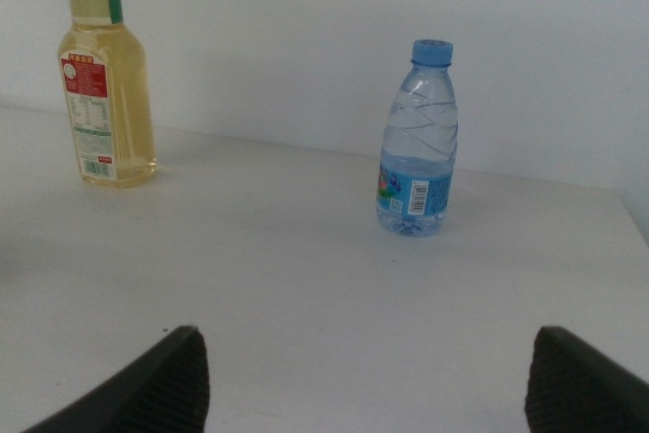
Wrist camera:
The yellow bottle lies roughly 44.2 cm from the fingertips.
